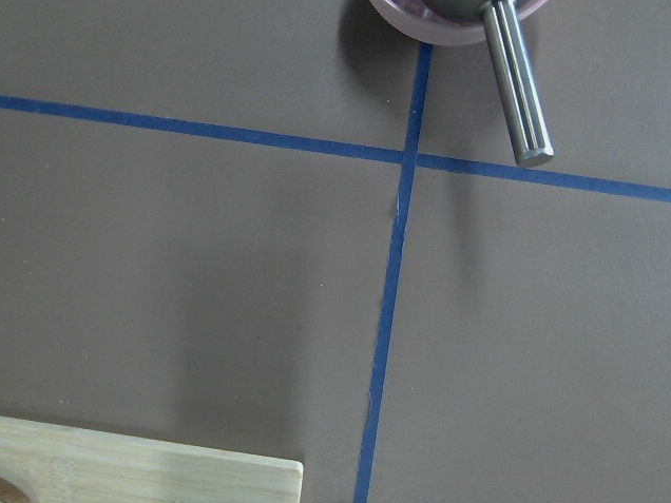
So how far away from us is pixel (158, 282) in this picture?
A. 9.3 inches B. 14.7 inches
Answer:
B.
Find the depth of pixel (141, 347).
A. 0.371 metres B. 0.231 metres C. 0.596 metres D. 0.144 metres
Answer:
A.
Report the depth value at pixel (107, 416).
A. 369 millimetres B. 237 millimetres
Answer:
A.
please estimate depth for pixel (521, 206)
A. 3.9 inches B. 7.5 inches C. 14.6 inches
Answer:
C.
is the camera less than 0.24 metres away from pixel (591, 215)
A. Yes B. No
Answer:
B.
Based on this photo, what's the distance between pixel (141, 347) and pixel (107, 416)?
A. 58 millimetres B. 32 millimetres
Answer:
A.
